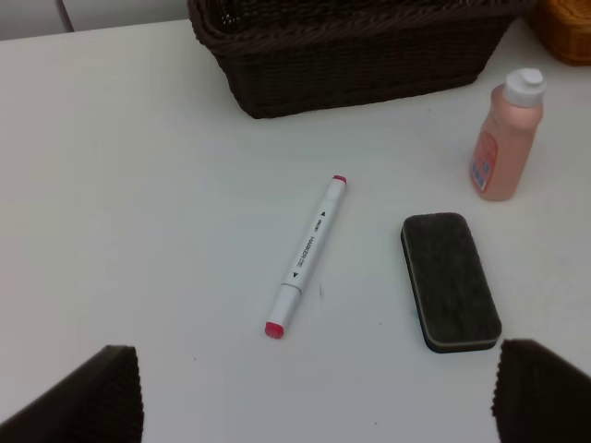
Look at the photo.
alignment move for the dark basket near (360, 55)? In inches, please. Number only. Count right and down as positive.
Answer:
2.1, -0.7
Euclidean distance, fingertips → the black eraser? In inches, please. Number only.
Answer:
12.6
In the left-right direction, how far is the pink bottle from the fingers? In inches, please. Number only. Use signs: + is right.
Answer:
6.1
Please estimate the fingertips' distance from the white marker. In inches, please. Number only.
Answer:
12.8
